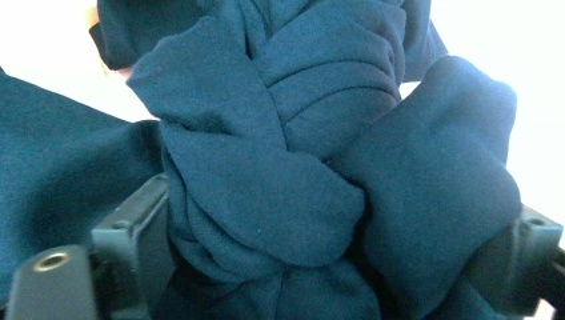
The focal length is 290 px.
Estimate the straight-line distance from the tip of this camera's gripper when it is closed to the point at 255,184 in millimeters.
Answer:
41

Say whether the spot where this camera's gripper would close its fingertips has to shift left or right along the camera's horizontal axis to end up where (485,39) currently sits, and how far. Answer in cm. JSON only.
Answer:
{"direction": "right", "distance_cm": 13.0}

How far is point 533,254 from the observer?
0.063 meters

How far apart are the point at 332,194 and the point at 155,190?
52 mm

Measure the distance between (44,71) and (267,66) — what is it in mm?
168

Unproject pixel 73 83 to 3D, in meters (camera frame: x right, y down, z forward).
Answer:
(-0.128, -0.047, 0.177)

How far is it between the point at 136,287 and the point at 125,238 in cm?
1.3

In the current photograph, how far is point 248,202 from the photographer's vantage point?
0.074 m

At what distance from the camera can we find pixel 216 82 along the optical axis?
0.081 m

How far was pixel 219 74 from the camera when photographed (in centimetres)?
8.2

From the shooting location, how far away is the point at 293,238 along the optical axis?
7.3 centimetres

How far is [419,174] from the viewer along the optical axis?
0.070 metres

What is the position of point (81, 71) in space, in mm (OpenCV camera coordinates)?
(-124, -55, 178)

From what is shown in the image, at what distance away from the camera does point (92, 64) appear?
17.9cm

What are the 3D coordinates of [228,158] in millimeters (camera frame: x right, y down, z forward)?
(-14, 0, 75)

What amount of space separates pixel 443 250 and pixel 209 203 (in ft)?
0.190

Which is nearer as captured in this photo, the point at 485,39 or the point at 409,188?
the point at 409,188

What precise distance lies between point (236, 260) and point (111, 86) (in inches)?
6.18

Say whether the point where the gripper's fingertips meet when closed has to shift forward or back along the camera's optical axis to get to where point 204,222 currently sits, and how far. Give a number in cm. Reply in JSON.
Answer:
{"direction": "back", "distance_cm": 3.4}

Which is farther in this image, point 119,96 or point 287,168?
point 119,96

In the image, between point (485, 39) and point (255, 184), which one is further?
point (485, 39)

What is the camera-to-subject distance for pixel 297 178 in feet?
0.241

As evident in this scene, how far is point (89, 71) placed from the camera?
178 millimetres

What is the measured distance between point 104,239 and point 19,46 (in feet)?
0.573

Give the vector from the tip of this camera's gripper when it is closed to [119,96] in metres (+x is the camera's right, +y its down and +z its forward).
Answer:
(-0.110, -0.046, 0.067)
